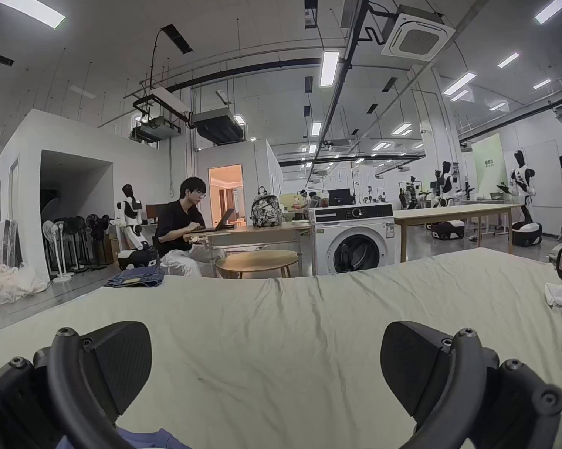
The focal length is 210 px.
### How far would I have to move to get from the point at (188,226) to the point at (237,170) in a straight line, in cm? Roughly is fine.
About 528 cm

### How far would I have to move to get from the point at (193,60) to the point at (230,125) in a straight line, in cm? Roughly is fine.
About 229 cm

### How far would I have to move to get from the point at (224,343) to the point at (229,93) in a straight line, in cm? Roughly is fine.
About 787 cm

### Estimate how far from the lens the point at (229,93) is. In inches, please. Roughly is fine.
About 250 in

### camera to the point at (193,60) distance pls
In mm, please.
About 4274 mm

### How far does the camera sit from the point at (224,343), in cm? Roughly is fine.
About 43 cm

